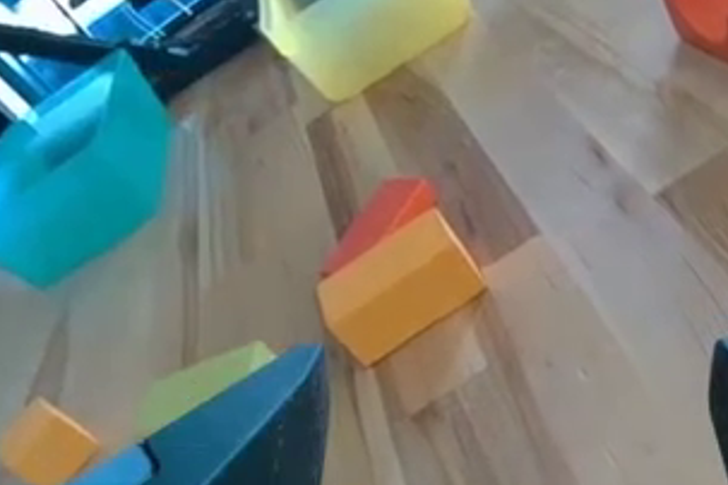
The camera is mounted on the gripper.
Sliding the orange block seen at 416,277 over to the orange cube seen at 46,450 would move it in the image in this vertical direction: down.
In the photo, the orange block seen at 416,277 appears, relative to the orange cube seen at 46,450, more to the right.
